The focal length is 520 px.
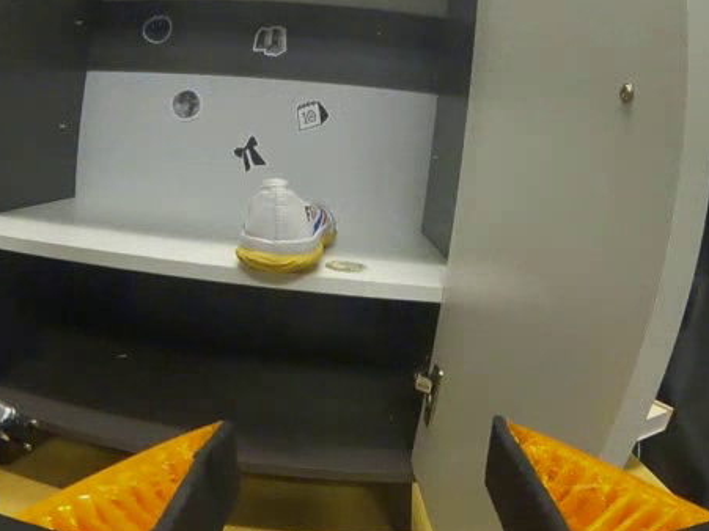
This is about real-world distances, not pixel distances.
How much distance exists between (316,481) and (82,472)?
0.267m

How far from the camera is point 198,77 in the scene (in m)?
0.607

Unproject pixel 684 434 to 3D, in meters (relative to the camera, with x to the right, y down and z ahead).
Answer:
(0.677, 0.418, 0.828)

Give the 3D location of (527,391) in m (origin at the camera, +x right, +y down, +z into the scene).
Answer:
(0.081, 0.070, 0.223)

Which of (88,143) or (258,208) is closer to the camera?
(258,208)

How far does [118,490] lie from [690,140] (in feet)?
0.631

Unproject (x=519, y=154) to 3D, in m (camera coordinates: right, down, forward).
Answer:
(0.092, -0.069, 0.263)

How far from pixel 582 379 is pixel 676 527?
101 mm

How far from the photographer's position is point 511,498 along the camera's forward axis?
11.7cm

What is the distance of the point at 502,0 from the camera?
0.962ft

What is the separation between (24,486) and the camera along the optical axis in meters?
0.401

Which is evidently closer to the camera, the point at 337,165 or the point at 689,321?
the point at 337,165

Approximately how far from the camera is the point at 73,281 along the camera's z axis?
24.68 inches

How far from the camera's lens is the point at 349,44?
602 mm

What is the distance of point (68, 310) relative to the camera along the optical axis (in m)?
0.617

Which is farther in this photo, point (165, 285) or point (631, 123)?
point (165, 285)

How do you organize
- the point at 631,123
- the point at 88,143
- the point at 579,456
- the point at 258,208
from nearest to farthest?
the point at 579,456, the point at 631,123, the point at 258,208, the point at 88,143

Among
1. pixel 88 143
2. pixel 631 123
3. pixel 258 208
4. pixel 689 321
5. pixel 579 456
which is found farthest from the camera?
pixel 689 321

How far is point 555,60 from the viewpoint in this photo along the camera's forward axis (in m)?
0.217

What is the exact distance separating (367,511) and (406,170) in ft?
1.577

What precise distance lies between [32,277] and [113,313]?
14.9cm

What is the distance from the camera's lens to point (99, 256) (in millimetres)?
386

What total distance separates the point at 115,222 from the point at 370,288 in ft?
1.049
